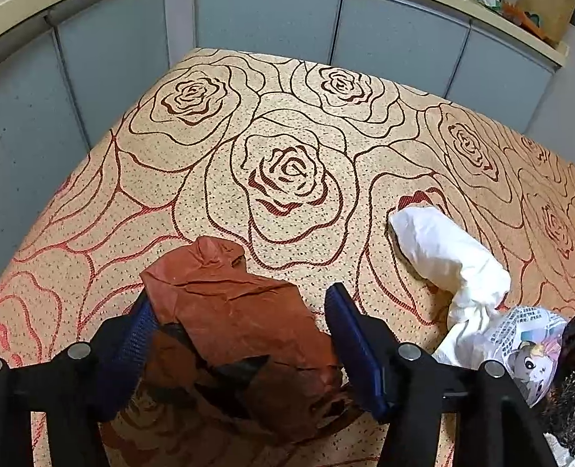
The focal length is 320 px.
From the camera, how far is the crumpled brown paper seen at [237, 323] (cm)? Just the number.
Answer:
9.0
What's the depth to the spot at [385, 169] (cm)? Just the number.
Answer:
21.8
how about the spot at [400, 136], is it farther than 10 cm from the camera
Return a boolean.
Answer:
true
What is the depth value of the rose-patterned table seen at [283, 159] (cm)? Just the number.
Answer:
20.7
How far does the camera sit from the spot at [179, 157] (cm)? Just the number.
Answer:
19.5
